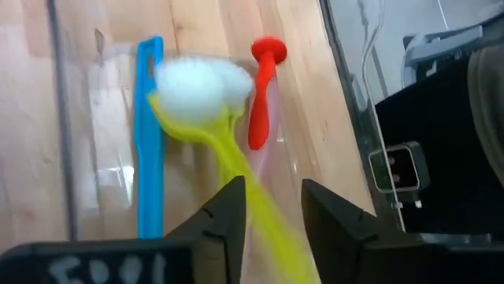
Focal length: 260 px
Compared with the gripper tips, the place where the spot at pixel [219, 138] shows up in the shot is higher.
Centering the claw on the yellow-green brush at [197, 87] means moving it 4 cm left and 4 cm up.
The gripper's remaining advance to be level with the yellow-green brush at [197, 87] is 5 cm.
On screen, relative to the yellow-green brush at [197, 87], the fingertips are lower.
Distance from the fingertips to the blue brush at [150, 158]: 8 cm.
